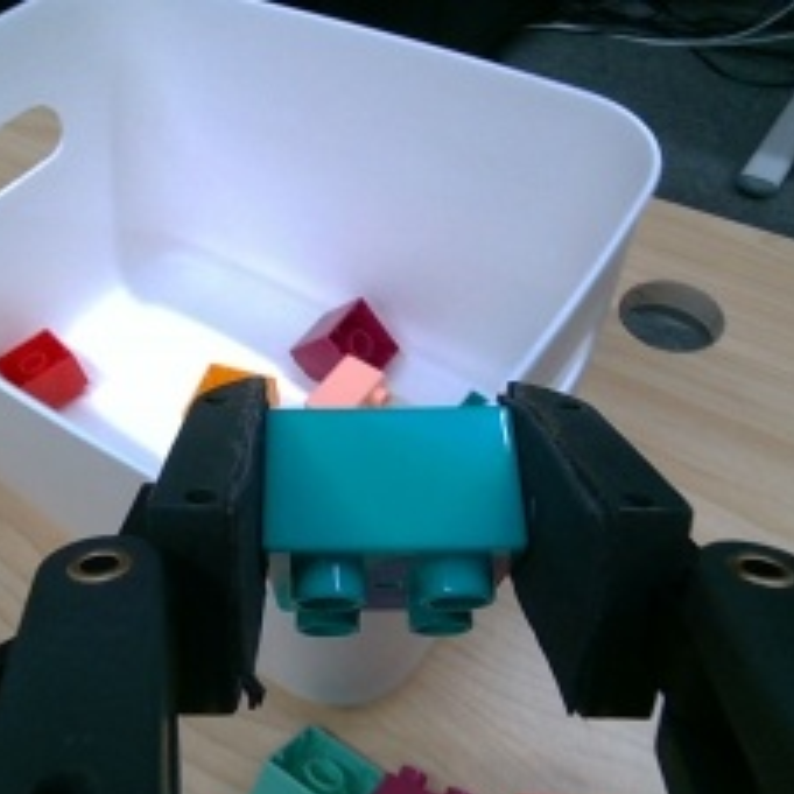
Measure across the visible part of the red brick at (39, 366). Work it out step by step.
True size: about 3.9 cm
Endpoints: (19, 346), (74, 401)
Size in the image = sqrt((74 - 19)^2 + (401 - 346)^2) = 78 px
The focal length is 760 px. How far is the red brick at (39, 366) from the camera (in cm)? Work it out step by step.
Distance from the camera = focal length * true size / size in the image = 760 * 3.9 / 78 = 38.0 cm
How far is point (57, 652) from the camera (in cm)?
6.1
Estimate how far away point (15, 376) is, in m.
0.362
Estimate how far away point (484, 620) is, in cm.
28.8
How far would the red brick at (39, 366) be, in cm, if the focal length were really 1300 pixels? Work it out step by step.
Distance from the camera = focal length * true size / size in the image = 1300 * 3.9 / 78 = 65.0 cm
